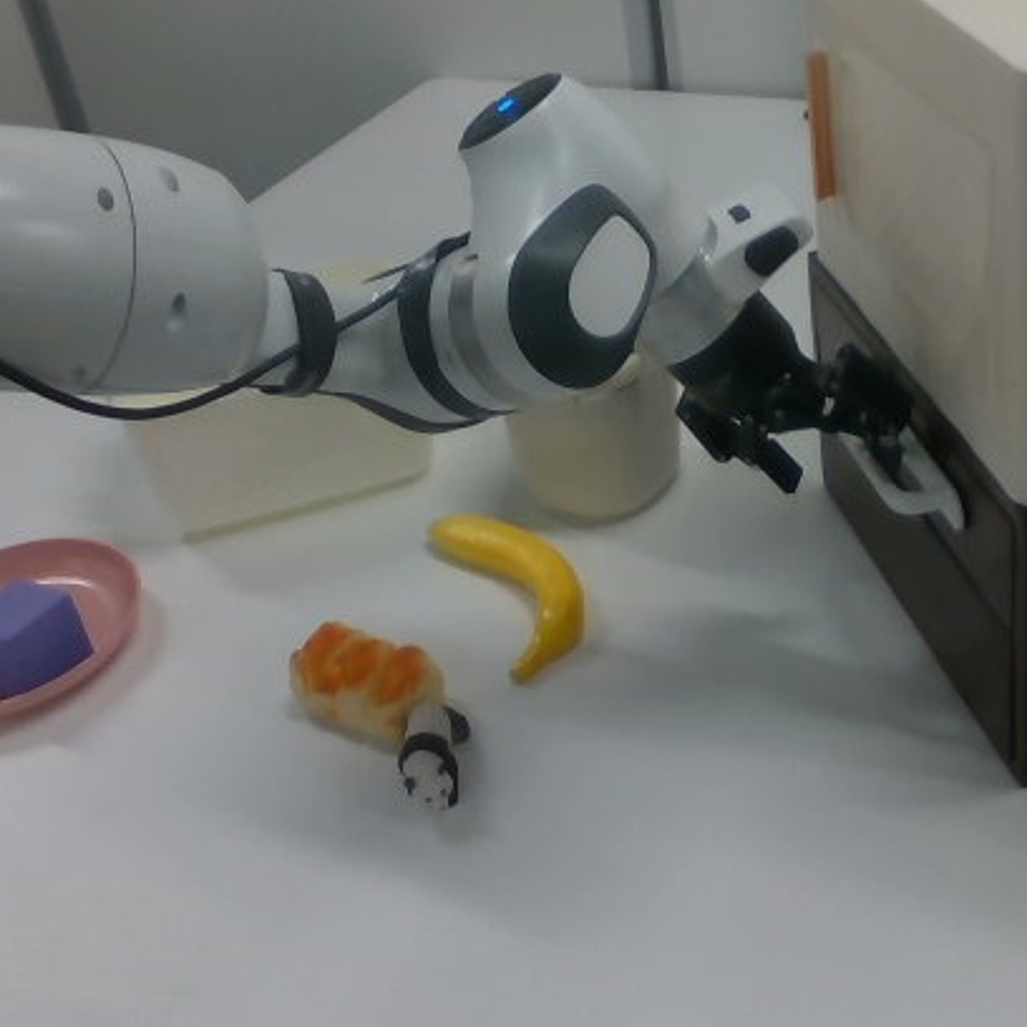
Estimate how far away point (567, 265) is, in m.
0.779
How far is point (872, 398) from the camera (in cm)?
92.0
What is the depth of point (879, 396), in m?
0.936
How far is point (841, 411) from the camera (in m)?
0.948
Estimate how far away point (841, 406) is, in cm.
95.0
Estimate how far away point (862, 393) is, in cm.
91.5
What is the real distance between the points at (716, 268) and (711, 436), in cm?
16.9
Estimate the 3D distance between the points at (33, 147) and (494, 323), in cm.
25.2
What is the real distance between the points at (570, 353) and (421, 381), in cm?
9.8
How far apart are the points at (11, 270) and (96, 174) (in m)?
0.056
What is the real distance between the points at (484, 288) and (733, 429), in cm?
29.4
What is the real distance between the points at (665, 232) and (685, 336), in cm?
6.3
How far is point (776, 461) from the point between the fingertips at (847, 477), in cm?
4.9
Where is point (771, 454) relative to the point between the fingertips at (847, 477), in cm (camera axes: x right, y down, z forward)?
-4.8, -1.5, 1.6
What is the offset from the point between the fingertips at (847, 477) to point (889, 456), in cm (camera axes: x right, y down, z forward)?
1.9, -1.4, -5.0
